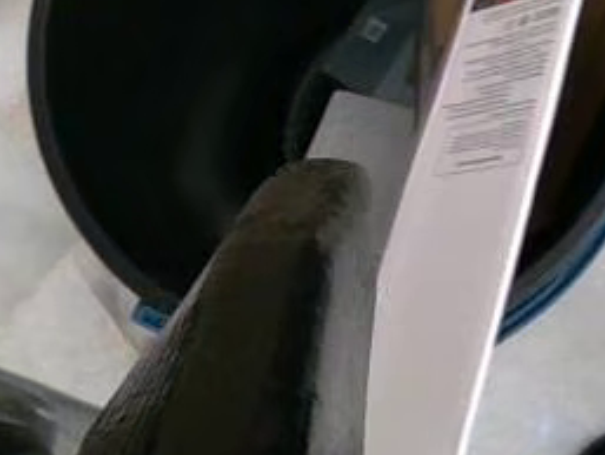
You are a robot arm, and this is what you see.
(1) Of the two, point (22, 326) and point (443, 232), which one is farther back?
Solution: Point (22, 326).
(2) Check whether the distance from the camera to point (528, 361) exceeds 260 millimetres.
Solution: Yes.
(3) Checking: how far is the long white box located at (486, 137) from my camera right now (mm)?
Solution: 330 millimetres.
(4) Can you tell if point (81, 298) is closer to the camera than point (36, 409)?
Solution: No.
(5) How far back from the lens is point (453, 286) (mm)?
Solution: 308 millimetres.
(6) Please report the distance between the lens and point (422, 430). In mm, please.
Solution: 286 millimetres.
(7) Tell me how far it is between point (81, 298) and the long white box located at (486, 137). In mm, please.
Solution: 476 millimetres.
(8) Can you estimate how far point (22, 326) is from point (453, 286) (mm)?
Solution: 518 millimetres.
